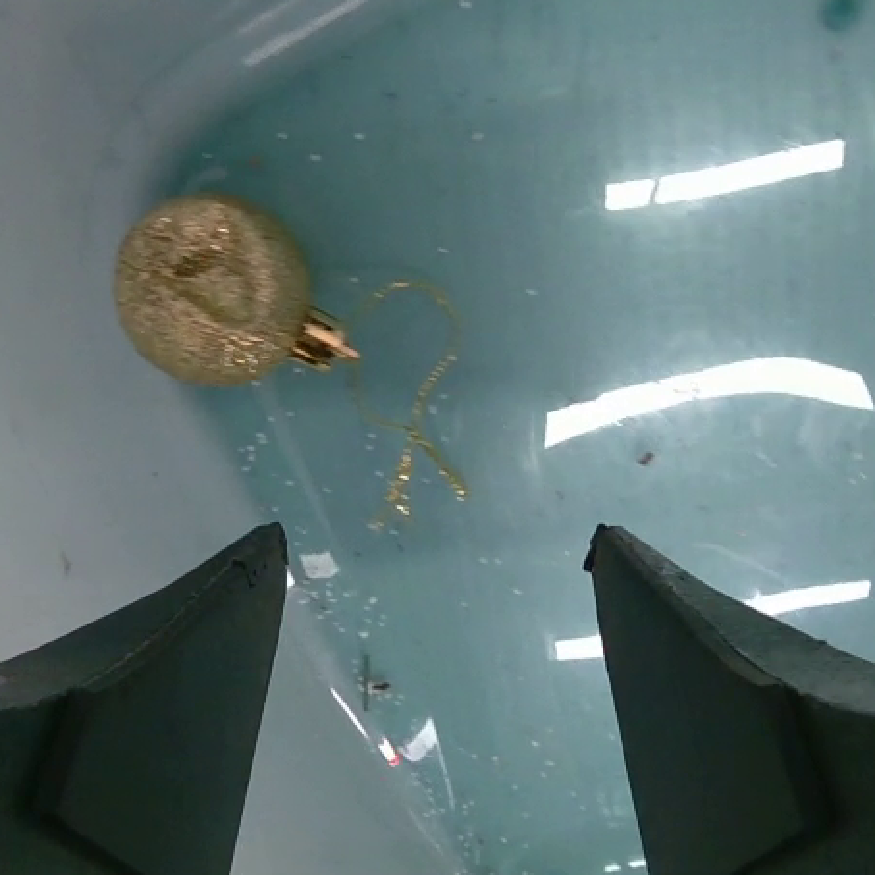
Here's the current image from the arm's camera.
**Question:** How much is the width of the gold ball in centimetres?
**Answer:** around 3.7 cm

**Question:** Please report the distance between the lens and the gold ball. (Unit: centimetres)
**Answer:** around 14.1 cm

